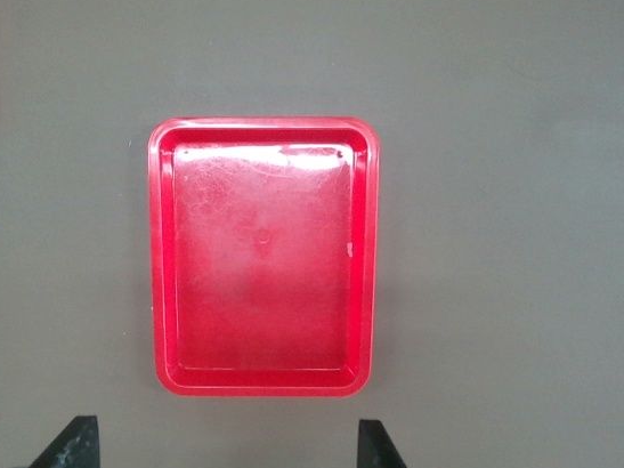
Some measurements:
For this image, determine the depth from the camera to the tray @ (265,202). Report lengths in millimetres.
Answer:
Looks like 540 millimetres.
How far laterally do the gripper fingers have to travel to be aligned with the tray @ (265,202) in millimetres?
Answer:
Just about 18 millimetres right.
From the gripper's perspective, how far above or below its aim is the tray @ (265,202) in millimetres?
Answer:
95 millimetres up in the wrist view.
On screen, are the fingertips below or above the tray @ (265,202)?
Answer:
The fingertips appear below the tray @ (265,202) in the picture.
